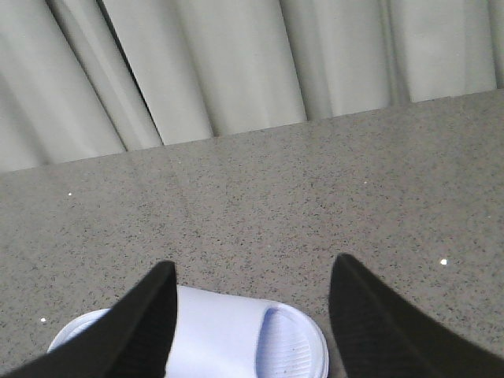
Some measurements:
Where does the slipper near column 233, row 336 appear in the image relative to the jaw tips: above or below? below
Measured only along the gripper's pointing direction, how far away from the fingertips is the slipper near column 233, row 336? 5.1in
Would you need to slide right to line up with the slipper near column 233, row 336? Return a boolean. false
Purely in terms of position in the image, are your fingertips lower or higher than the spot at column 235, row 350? higher
